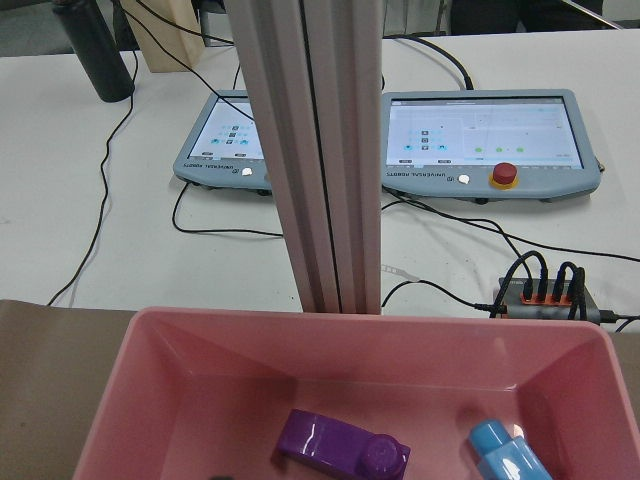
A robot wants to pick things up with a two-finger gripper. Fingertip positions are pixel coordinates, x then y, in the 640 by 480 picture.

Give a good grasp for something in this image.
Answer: [[480, 188], [525, 169]]

